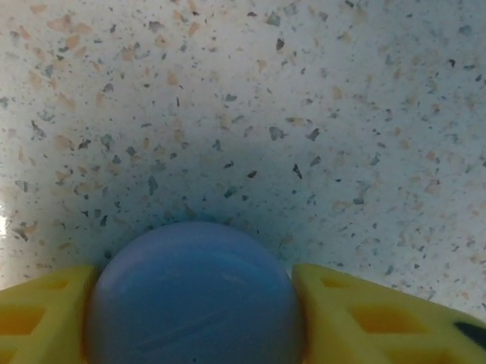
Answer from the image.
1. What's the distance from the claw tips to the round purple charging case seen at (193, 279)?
0.7 in.
